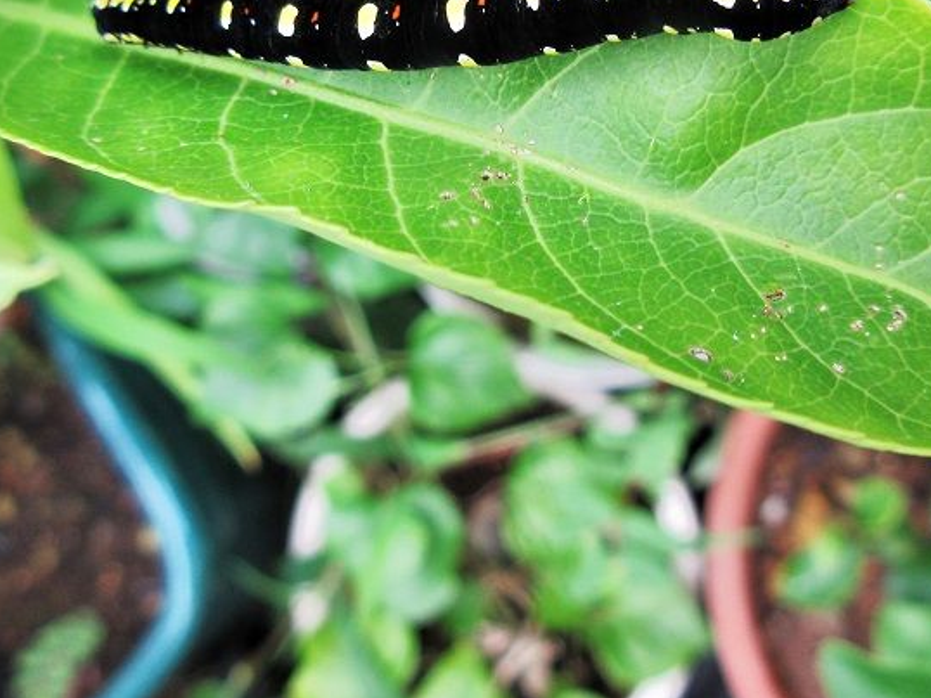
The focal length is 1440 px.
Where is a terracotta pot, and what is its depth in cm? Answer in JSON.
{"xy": [739, 568], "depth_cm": 16.8}
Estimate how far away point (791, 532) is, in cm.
17.4
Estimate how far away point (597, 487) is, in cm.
15.2
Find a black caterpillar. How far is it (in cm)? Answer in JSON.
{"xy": [483, 6], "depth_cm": 9.4}
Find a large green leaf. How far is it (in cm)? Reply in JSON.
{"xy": [622, 149], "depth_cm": 8.7}
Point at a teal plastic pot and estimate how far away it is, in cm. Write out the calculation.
Location: (177, 508)
Edges: (38, 307), (208, 639)
Apparent span = sqrt((208 - 38)^2 + (639 - 307)^2) = 373 px
Physical span ≈ 4.3 cm
Distance from the camera = focal length * physical span / apparent span = 1440 * 4.3 / 373 = 16.6 cm
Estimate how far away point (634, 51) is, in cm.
9.2
